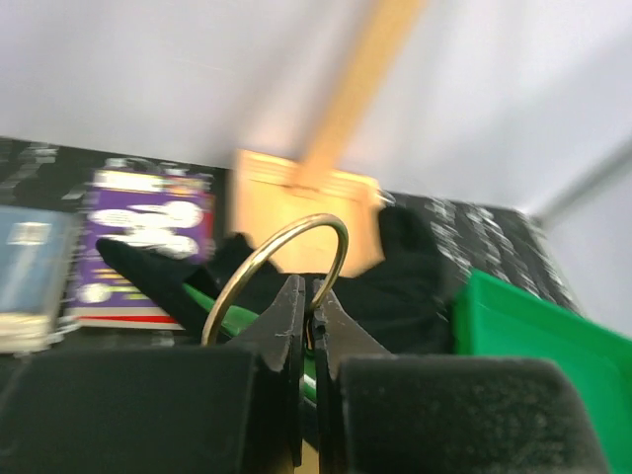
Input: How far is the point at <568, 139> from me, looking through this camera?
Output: 71.6 centimetres
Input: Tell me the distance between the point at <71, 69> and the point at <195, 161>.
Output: 19.8 centimetres
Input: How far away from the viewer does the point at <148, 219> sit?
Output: 47.5 centimetres
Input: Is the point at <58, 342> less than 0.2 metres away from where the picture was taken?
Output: No
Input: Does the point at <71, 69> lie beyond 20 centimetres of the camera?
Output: Yes
